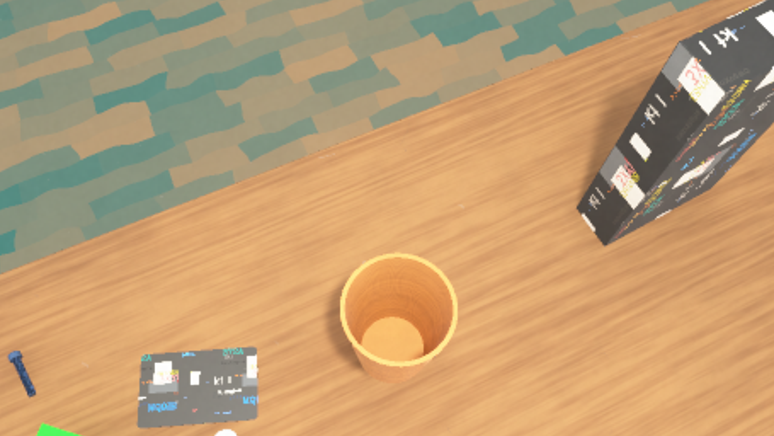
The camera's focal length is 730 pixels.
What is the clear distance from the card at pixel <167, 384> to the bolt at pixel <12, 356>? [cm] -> 7 cm
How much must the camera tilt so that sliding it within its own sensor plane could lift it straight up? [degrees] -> 65 deg
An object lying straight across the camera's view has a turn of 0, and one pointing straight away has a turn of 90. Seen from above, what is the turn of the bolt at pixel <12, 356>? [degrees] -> 56 deg
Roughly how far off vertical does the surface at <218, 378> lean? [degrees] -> 90 deg
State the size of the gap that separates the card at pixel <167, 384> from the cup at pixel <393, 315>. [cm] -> 7 cm
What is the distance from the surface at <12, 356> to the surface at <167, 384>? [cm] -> 11 cm
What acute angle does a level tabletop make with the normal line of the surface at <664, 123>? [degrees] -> 0 deg
